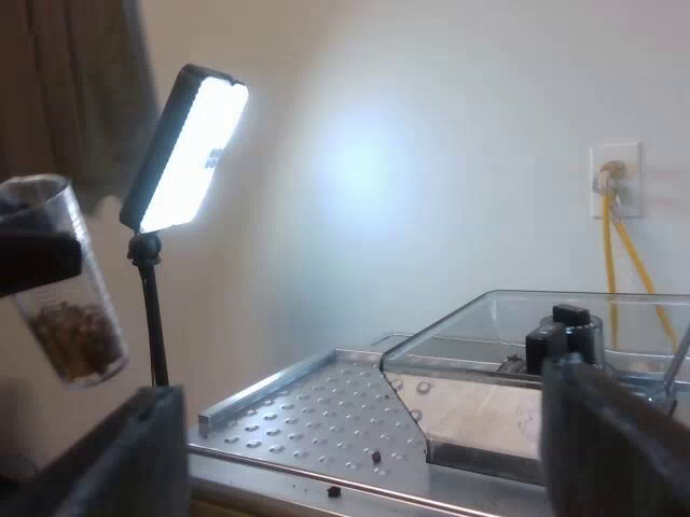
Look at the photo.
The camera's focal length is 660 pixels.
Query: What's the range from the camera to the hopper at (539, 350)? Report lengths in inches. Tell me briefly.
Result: The z-distance from the camera to the hopper at (539, 350) is 13.1 inches.
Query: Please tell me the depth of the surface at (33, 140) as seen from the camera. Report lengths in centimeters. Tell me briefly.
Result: The surface at (33, 140) is at a depth of 191.1 centimeters.
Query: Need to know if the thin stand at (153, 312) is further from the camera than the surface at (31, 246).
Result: yep
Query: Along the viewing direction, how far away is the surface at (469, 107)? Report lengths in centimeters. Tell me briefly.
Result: From the lens, the surface at (469, 107) is about 117.7 centimeters away.
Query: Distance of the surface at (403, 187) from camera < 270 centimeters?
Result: yep
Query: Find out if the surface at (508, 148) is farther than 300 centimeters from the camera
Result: nope
